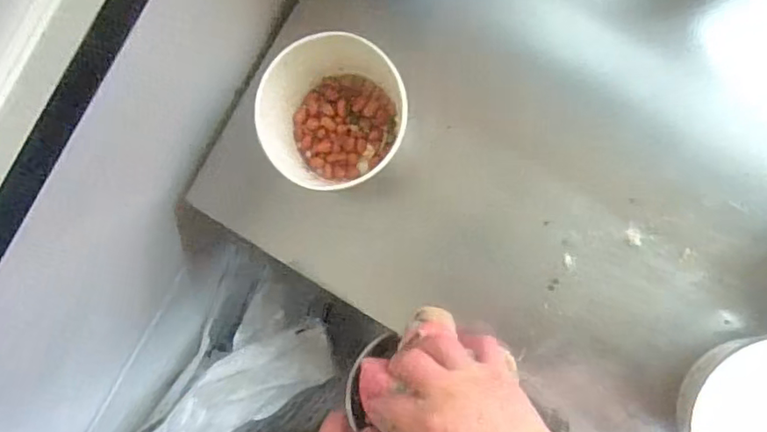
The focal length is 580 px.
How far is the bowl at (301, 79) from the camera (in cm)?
49.5
